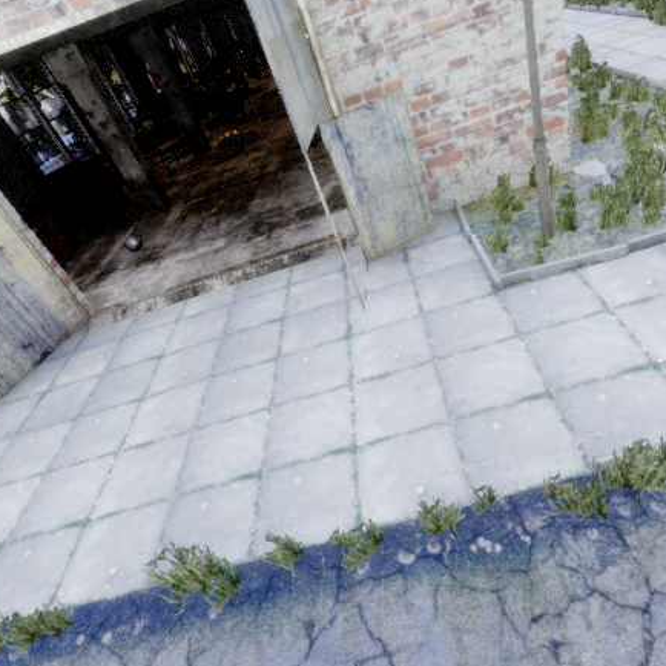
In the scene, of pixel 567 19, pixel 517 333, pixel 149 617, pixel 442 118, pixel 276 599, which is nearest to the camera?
pixel 276 599

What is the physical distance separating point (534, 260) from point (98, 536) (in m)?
5.91

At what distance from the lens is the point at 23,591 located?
4943 mm

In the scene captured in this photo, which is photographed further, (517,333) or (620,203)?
(620,203)

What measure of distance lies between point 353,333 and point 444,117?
3.92 metres

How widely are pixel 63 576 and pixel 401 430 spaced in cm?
355

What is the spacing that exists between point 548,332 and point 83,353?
25.0 feet

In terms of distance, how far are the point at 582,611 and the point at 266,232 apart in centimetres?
906

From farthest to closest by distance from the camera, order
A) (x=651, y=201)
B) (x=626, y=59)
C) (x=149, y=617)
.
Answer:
(x=626, y=59) > (x=651, y=201) > (x=149, y=617)

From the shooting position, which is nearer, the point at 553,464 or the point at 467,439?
the point at 553,464

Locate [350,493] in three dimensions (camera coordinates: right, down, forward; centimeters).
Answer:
(18, 149, 440)

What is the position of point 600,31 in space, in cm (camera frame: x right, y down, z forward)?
(854, -943, 1554)

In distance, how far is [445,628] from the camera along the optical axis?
313 centimetres

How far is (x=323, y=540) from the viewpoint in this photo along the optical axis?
4.10 metres

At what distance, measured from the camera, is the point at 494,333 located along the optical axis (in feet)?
18.0

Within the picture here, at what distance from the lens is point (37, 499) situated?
6084 millimetres

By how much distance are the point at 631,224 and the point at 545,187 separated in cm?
124

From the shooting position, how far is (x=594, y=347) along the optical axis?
4.74m

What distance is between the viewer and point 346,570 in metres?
3.79

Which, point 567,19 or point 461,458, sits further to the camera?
point 567,19

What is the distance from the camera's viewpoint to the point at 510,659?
2.83m

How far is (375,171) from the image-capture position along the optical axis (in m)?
7.12

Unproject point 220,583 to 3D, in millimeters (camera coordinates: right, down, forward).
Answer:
(-889, 2040, 3926)
